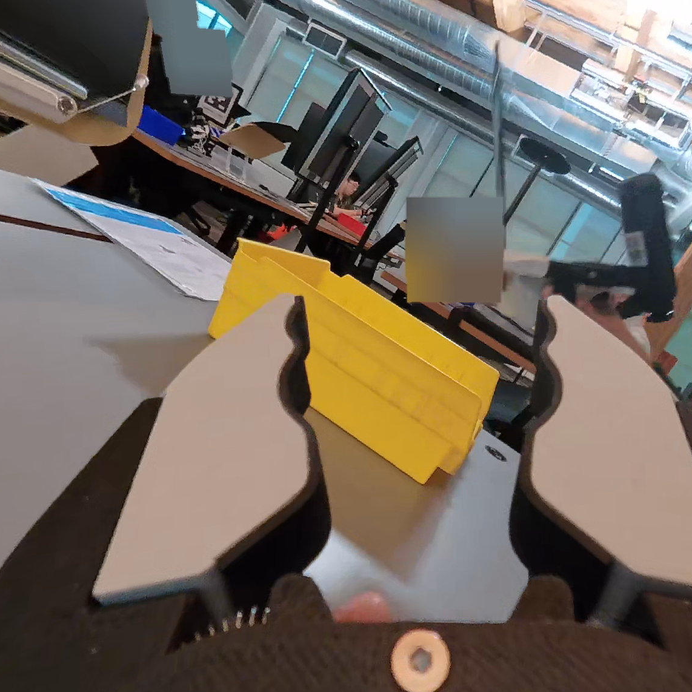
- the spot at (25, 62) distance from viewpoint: 36 centimeters
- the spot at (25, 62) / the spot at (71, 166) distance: 250 centimeters
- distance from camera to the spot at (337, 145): 138 centimeters
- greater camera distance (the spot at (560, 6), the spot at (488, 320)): The spot at (560, 6)
